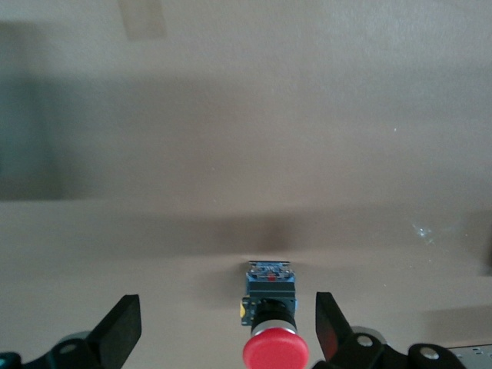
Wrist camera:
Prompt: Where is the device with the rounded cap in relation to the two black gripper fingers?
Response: The device is located between the two black gripper fingers.

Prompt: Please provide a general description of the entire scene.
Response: The photo shows a plain greyish surface with soft shadows and dull reflections. Near the bottom centre is a device with a red rounded cap, a dark body and a blue part at its far end. Black gripper fingers extend into view from the lower left and lower right.

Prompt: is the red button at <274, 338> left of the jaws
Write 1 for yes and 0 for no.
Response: 0

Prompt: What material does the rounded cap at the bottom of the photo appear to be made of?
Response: The rounded cap appears to be made of plastic.

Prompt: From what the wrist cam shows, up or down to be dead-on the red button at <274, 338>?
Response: down

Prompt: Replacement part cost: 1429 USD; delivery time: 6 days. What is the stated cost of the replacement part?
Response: The stated cost of the replacement part is 1429 USD.

